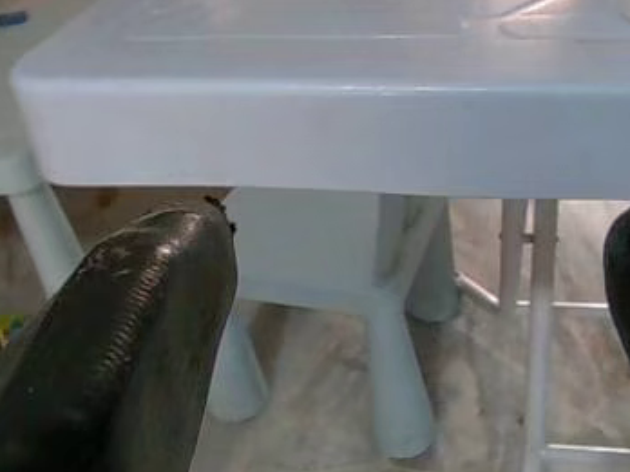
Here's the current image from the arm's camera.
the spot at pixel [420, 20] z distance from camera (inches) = 10.7
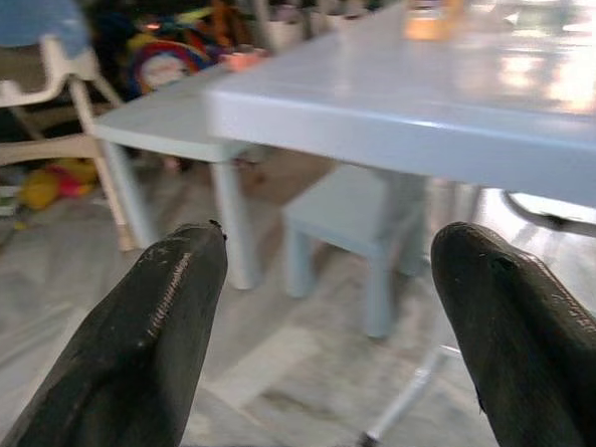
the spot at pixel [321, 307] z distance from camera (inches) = 42.6
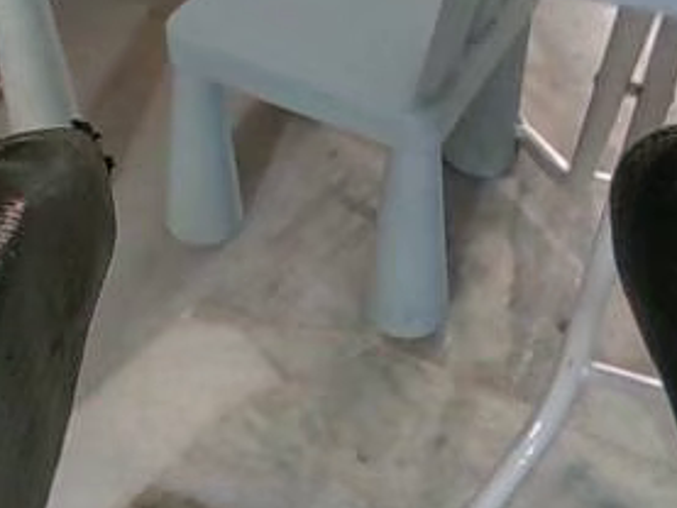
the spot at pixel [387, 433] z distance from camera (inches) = 37.0
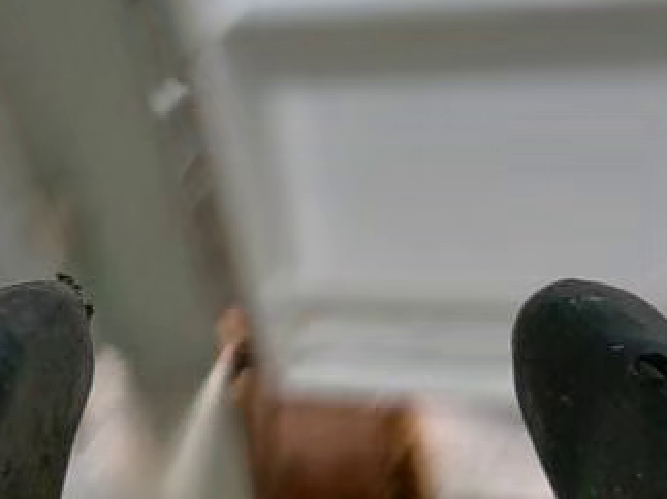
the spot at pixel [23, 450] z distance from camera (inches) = 2.9
